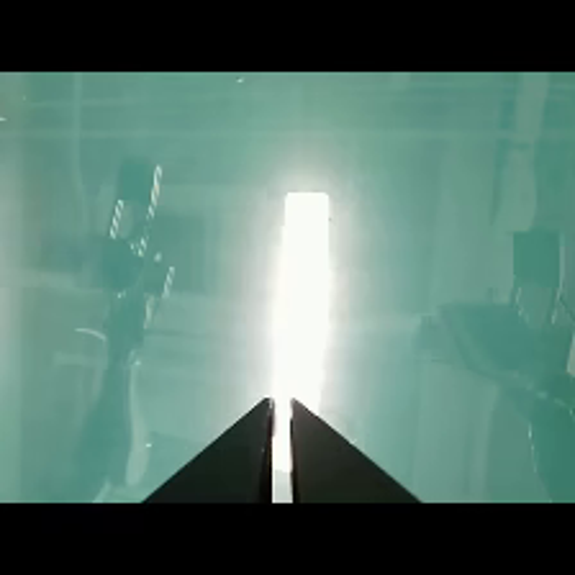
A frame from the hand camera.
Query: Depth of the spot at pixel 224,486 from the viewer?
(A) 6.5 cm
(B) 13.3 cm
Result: B
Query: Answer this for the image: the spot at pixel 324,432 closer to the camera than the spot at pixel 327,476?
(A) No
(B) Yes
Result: A
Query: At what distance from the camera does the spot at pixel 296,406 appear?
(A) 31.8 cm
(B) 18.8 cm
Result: B
